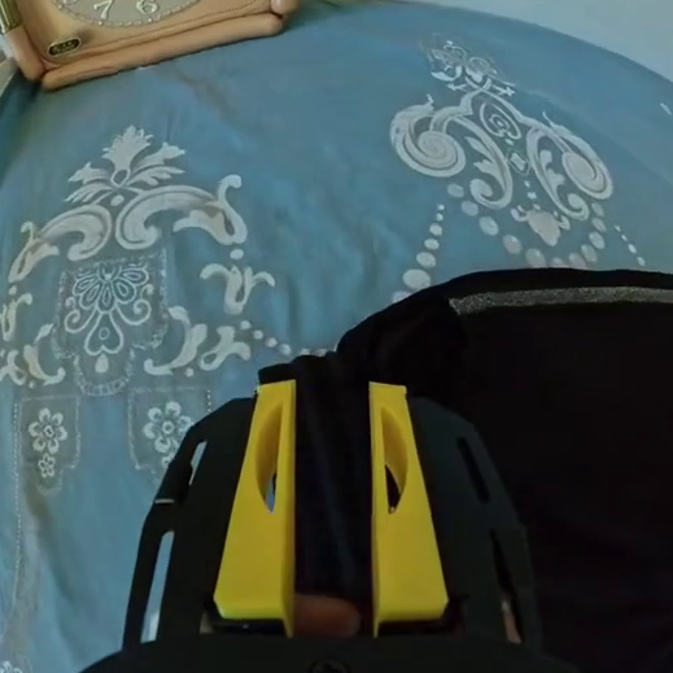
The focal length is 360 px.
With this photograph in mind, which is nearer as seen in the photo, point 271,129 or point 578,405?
point 578,405

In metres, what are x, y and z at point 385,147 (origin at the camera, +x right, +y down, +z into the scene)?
(0.042, -0.167, 0.300)

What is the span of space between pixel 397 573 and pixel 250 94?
1.318ft

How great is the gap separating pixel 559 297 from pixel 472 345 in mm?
89

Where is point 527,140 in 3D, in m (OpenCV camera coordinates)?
(0.186, -0.201, 0.312)

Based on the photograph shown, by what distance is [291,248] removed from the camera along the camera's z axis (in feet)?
0.88

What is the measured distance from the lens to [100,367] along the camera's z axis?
23.7 cm

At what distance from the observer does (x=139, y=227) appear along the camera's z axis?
0.27 metres

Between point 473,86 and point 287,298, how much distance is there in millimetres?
316

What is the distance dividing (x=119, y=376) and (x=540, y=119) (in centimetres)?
46.3

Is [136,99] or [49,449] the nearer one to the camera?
[49,449]

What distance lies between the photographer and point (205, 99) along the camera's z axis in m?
0.32

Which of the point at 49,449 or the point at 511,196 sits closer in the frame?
the point at 49,449

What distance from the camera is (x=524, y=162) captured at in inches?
11.89

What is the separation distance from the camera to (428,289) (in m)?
0.24

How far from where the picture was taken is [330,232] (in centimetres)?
27.2

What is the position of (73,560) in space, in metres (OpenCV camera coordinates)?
(-0.196, 0.155, 0.189)

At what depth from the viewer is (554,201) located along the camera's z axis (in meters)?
0.29

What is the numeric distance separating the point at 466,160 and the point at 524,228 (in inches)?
3.16

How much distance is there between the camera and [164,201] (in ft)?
0.92

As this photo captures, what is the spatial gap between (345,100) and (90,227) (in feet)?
0.85
